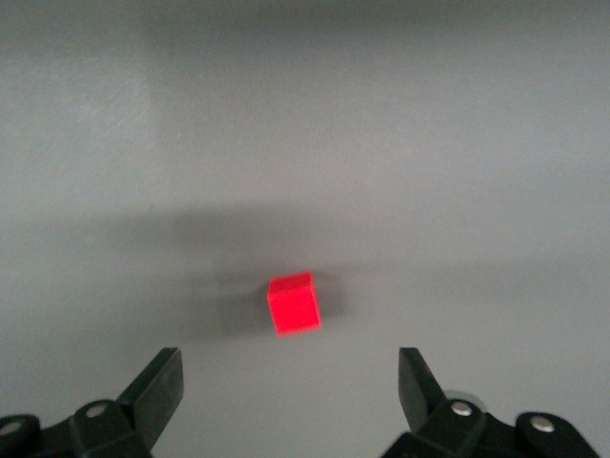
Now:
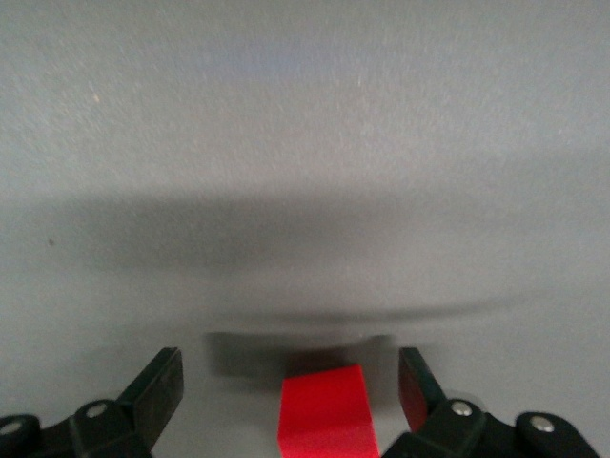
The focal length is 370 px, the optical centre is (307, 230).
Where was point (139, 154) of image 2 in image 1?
[196, 167]
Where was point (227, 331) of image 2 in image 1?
[238, 257]
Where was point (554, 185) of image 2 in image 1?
[401, 182]
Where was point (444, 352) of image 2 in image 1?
[351, 269]
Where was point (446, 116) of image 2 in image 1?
[345, 149]
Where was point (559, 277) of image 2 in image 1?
[407, 229]
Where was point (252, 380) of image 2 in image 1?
[251, 284]
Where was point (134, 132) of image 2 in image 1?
[194, 157]
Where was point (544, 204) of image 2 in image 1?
[397, 192]
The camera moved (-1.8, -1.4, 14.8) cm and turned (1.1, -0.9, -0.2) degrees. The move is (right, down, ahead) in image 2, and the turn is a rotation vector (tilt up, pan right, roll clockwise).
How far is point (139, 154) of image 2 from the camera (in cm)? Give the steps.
Same point in image 1: (196, 167)
Lens distortion: small
Corrected for the turn = (196, 167) rotated by (-1.1, 0.9, 0.2) degrees = (203, 174)
Shift in x = 203 - 139 = 64 px
Pixels from centre = 203 - 307 = -104 px
Depth = (focal length · move right - pixels from centre · move ahead) / shift = (370 · (-1.8) - (-104) · 14.8) / 64 = (-666 - (-1539.2)) / 64 = 873.2 / 64 = 13.6 cm
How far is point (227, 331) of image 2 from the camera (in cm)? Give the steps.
Same point in image 1: (238, 257)
Lens distortion: small
Corrected for the turn = (238, 257) rotated by (-1.1, 0.9, 0.2) degrees = (244, 264)
Shift in y = 264 - 331 = -67 px
Pixels from centre = 264 - 230 = 34 px
Depth = (focal length · move down - pixels from centre · move ahead) / shift = (370 · (-1.4) - 34 · 14.8) / (-67) = (-518 - 503.2) / (-67) = -1021.2 / (-67) = 15.2 cm
